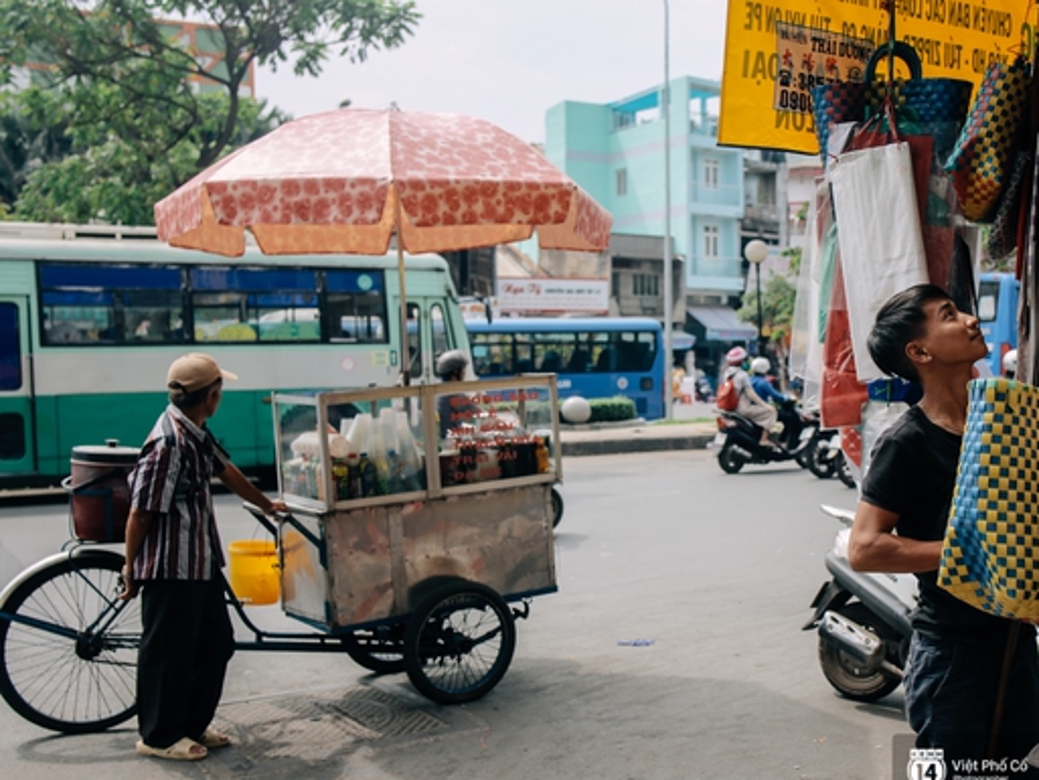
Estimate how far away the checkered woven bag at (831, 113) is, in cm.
351.2
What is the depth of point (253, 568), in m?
5.258
